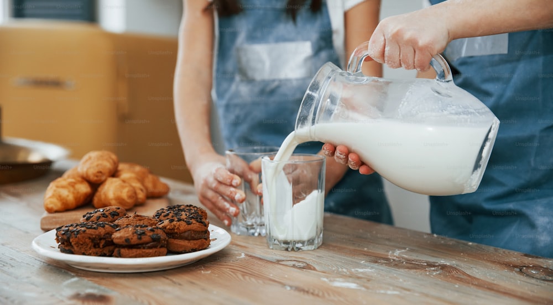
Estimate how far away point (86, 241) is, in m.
0.809
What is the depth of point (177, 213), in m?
0.913
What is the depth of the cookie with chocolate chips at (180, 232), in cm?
83.8
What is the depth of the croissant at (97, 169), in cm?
123.9
